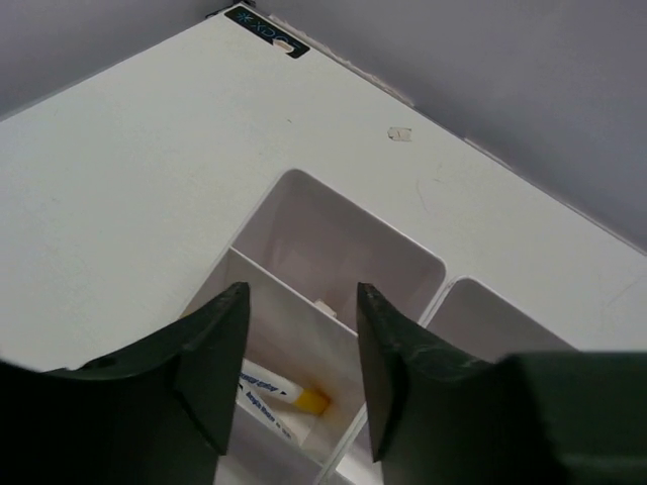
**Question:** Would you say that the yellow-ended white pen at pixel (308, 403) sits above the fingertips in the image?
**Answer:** No.

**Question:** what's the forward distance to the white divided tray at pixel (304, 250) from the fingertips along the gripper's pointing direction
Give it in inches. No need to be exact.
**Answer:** The white divided tray at pixel (304, 250) lies ahead of the gripper tips, along the gripper axis, by 3 inches.

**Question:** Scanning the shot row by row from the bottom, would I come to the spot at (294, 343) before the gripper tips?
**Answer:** Yes.

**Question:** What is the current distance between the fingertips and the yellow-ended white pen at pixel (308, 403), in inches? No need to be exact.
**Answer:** The yellow-ended white pen at pixel (308, 403) is located 5 inches from the end effector's fingertips.

